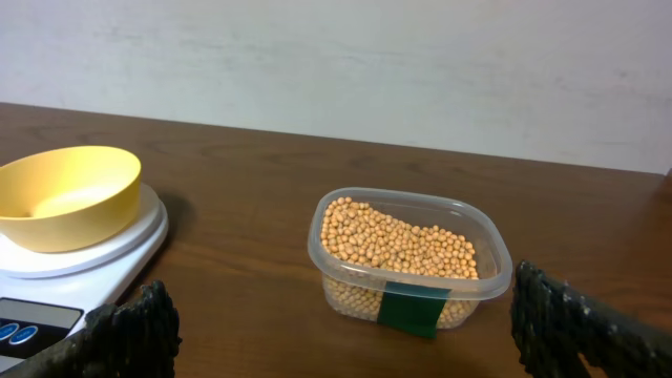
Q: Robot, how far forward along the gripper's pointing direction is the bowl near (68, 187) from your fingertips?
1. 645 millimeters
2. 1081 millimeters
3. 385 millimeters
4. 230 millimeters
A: 4
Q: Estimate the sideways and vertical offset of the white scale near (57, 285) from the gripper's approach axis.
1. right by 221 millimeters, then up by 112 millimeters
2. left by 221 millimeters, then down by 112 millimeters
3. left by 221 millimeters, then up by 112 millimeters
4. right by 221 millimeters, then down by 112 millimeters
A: 2
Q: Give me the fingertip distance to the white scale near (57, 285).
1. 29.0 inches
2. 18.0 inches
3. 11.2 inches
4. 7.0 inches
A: 3
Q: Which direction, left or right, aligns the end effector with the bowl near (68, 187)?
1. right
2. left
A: 2
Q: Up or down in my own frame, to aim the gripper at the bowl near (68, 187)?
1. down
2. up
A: 1
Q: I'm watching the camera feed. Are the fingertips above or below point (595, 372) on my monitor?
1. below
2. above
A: 2
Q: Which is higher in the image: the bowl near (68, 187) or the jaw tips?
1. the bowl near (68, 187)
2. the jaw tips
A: 1
